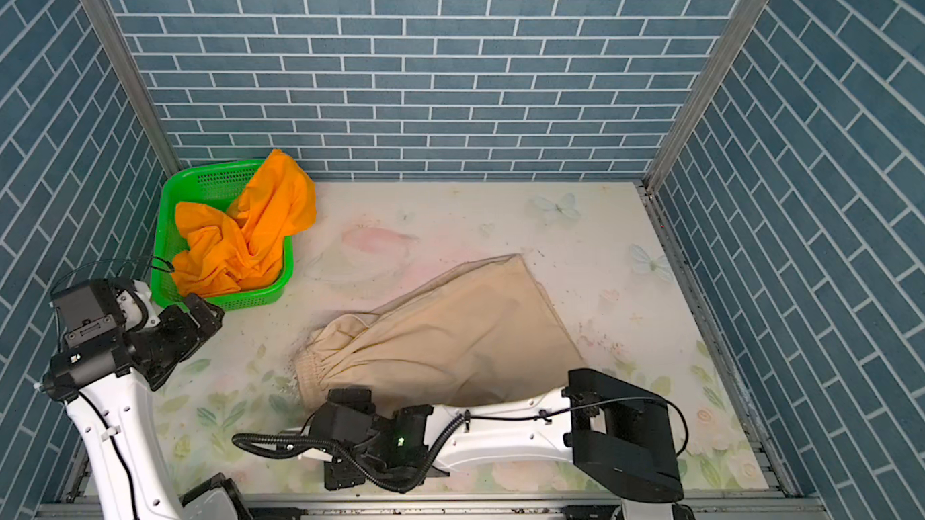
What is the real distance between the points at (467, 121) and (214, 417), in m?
0.801
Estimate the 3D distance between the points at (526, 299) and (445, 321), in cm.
18.3
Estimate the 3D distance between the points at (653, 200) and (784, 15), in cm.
51.5
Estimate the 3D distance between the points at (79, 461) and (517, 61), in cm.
111.8
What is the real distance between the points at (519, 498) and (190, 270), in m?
0.746
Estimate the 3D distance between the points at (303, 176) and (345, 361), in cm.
42.4
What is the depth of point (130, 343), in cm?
52.0
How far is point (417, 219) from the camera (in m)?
1.177
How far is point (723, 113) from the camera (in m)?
1.026
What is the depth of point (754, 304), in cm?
92.9
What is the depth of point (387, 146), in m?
1.202
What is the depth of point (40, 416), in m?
0.788
